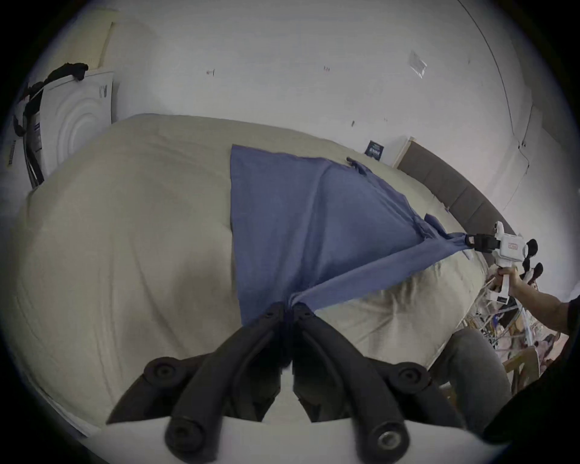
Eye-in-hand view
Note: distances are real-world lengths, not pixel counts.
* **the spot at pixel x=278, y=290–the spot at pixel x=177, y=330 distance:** 4 inches
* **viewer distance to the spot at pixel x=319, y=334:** 3 inches
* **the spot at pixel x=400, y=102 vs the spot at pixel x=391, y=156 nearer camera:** the spot at pixel x=400, y=102
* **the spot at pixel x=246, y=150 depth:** 16 inches
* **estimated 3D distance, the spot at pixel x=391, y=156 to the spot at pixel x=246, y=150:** 55 inches
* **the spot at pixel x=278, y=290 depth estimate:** 7 inches
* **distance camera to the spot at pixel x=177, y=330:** 5 inches
